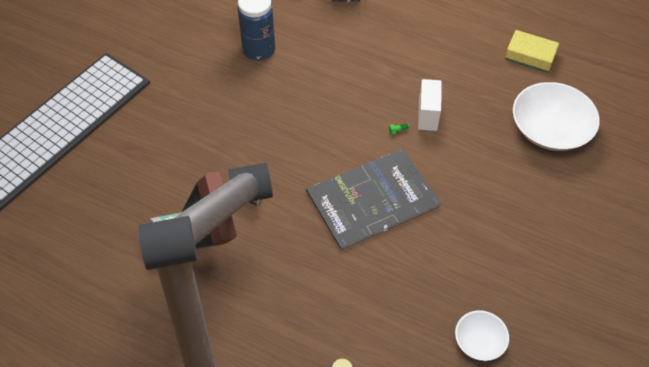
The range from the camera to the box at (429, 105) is 1.6 metres.
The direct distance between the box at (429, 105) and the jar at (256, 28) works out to 0.4 metres.
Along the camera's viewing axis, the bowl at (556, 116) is 1.6 metres out.
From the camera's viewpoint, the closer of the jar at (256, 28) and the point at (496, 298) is the point at (496, 298).
